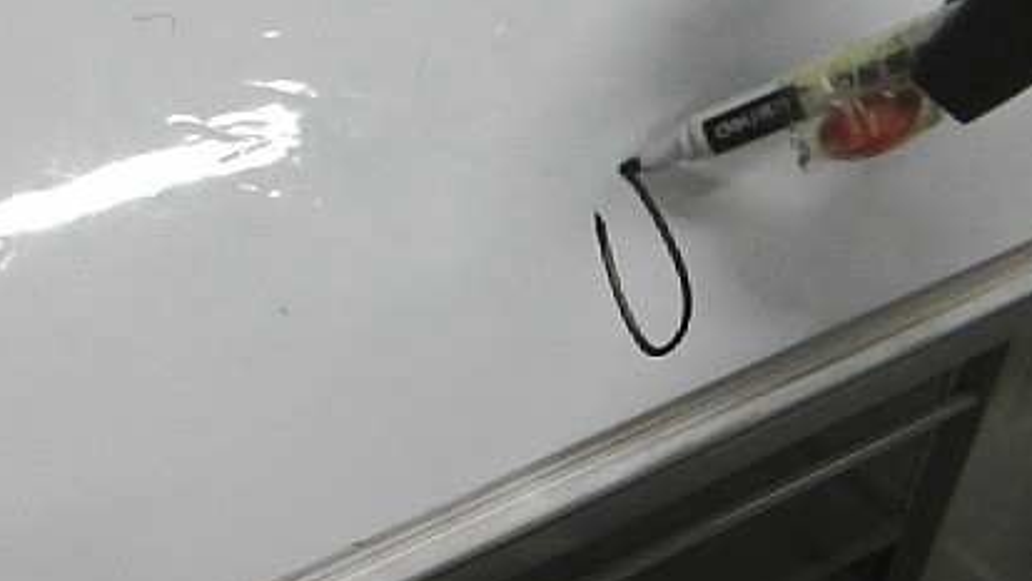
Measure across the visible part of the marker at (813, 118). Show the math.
Real span ≈ 2.6 cm
Endpoints: (793, 73), (829, 155)
Span in the image = √((829 − 793)² + (155 − 73)²) = 90 px
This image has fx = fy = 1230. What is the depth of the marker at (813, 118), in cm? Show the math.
Depth = focal length × real span / span in the image = 1230 × 2.6 / 90 = 35.5 cm
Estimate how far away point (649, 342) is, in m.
0.400
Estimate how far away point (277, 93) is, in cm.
34.6
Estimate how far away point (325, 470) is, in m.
0.364
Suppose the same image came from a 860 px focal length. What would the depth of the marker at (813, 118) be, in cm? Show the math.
Depth = focal length × real span / span in the image = 860 × 2.6 / 90 = 24.8 cm
